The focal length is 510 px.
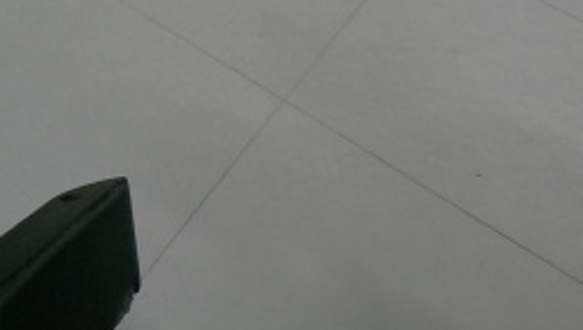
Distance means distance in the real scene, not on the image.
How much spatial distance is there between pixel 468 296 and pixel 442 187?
38mm

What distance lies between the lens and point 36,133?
0.194m

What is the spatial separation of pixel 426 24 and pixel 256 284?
118mm

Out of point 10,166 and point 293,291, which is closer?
point 293,291

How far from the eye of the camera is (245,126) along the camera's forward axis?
7.37 inches

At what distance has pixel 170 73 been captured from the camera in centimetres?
19.8

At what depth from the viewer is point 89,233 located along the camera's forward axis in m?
0.077

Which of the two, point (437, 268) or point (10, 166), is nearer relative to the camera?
point (437, 268)

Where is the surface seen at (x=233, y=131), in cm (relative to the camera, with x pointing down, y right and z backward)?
(-1.2, -2.1, -18.7)

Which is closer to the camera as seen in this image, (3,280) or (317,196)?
(3,280)

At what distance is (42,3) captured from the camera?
0.216 meters

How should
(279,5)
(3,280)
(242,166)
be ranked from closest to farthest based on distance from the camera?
1. (3,280)
2. (242,166)
3. (279,5)

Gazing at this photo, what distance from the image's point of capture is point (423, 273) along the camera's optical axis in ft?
0.532

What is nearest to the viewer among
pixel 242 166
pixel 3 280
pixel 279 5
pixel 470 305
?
pixel 3 280

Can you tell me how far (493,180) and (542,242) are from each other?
2.6cm

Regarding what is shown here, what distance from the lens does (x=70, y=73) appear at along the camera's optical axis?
7.96 inches

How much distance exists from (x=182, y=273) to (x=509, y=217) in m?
0.111

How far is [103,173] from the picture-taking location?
0.610ft

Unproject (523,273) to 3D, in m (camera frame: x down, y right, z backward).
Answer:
(0.035, 0.076, -0.159)

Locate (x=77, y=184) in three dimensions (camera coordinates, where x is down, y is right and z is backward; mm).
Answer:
(7, -75, -183)

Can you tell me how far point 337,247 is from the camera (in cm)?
16.8

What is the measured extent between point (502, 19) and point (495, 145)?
54 mm
